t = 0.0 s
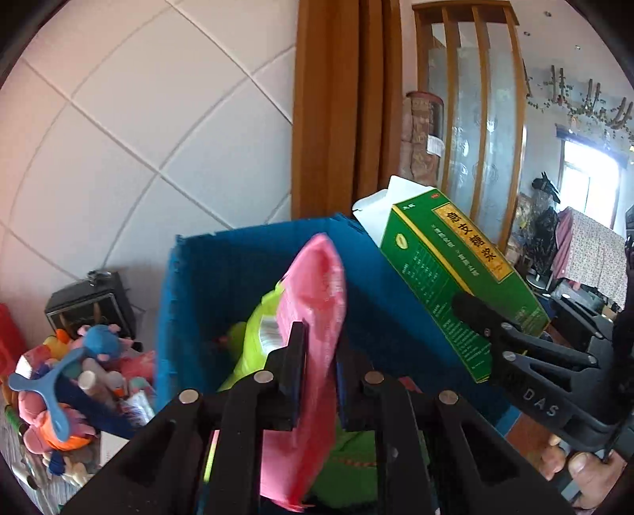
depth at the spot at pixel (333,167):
0.77 metres
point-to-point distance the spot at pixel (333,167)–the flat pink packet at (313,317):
0.75 metres
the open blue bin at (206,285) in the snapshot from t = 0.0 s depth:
0.52 metres
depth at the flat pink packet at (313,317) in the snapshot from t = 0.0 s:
0.11 metres
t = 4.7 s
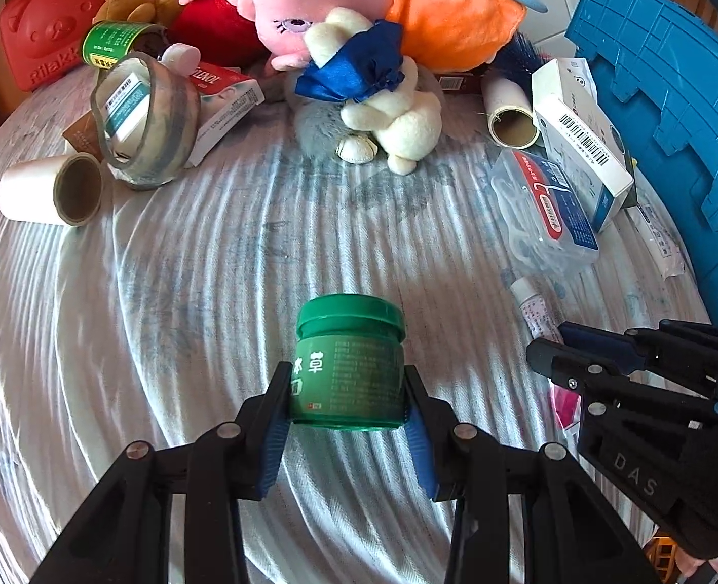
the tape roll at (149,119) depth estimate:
0.11 metres
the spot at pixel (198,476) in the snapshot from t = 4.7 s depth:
0.05 metres
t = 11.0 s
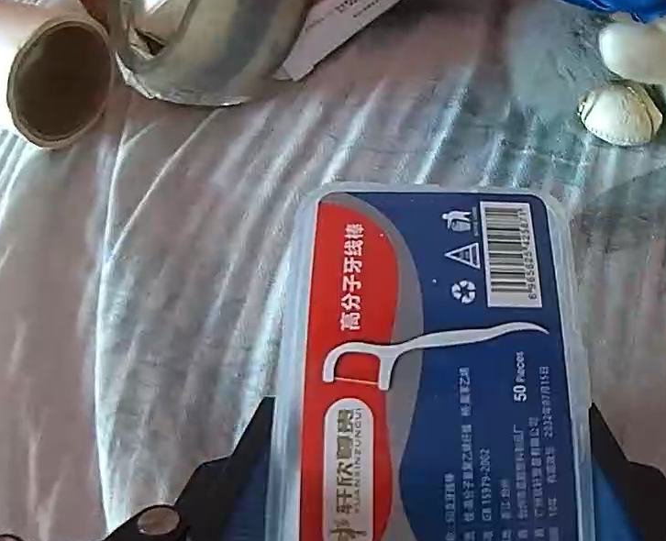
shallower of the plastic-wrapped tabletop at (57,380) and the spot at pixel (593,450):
the spot at pixel (593,450)
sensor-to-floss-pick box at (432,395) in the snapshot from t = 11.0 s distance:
0.09 metres
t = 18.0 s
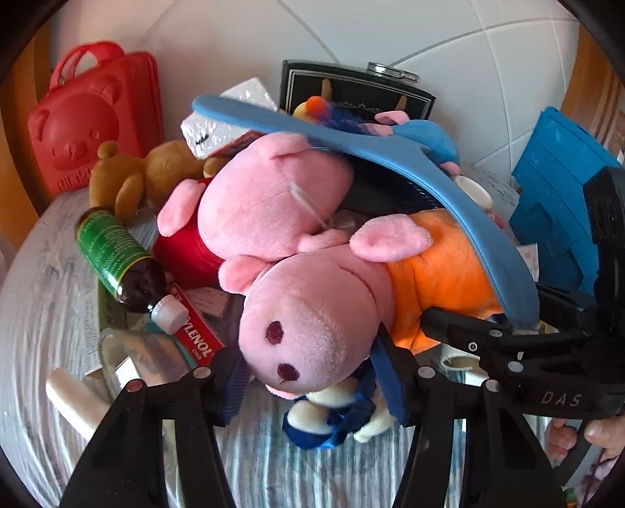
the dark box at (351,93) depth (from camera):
0.31 metres
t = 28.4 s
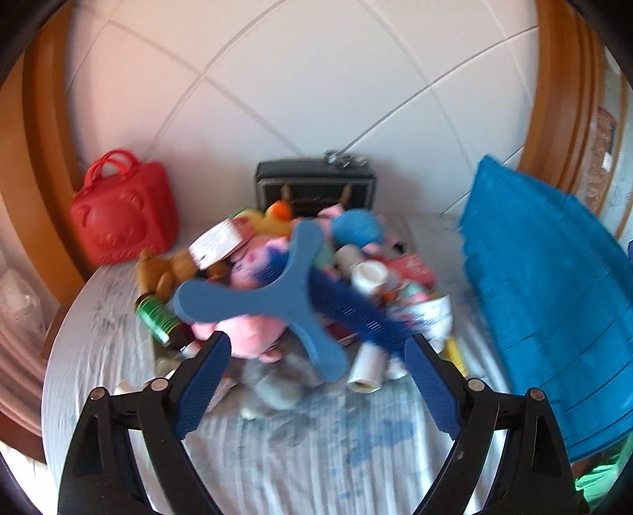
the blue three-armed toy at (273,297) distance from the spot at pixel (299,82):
0.49 metres
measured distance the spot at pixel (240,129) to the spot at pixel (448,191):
0.67 metres
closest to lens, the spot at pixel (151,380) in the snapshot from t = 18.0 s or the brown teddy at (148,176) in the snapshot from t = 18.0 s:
the spot at pixel (151,380) in the snapshot from t = 18.0 s
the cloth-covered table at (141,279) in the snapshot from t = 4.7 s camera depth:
0.13 metres
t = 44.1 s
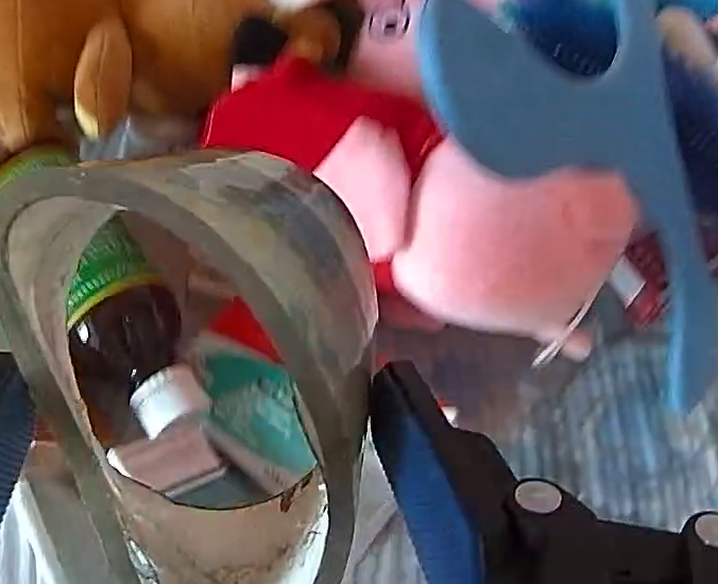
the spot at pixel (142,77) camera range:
0.30 metres
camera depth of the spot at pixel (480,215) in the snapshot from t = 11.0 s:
0.10 metres
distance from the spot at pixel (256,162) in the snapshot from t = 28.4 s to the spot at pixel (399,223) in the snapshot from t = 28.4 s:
0.45 metres
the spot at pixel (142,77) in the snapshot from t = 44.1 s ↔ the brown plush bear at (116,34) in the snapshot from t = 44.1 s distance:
0.03 metres
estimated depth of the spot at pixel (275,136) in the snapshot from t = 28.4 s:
0.54 metres
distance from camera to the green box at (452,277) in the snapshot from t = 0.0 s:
0.14 metres
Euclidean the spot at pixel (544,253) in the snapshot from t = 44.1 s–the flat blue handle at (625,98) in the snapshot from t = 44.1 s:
0.08 metres
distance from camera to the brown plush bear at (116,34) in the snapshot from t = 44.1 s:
0.28 metres
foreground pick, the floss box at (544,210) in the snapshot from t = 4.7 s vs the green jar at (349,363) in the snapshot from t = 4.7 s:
the green jar
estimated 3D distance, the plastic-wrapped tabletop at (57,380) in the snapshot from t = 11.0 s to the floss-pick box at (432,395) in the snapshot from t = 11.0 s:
0.10 metres
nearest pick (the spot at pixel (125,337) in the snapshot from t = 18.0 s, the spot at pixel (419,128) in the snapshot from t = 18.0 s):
the spot at pixel (125,337) in the snapshot from t = 18.0 s
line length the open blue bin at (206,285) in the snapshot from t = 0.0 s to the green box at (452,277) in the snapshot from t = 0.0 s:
0.51 metres
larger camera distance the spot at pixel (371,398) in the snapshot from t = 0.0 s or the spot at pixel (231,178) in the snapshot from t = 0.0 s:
the spot at pixel (231,178) in the snapshot from t = 0.0 s
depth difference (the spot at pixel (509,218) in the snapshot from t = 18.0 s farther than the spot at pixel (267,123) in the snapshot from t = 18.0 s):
0.31 metres
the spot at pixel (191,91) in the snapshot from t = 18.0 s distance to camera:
0.35 metres
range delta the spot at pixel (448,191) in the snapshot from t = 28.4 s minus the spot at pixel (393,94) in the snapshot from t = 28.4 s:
0.22 metres
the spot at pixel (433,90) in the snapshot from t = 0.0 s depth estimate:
1.02 metres
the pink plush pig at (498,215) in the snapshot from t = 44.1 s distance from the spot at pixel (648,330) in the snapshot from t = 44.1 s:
0.18 metres
